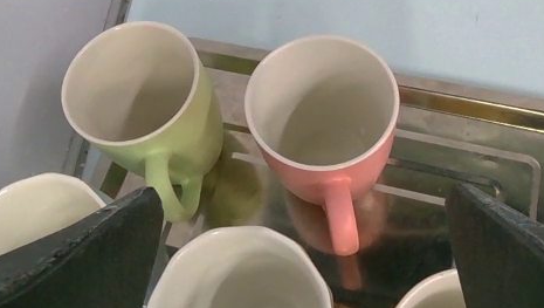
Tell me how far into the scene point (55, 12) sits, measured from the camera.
About 0.430 metres
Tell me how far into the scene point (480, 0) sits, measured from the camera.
About 0.393 metres
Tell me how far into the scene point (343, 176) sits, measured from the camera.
About 0.258 metres
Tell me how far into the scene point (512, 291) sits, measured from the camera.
About 0.100 metres
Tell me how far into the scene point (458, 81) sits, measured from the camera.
About 0.369 metres
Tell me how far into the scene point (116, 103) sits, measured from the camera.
About 0.332 metres
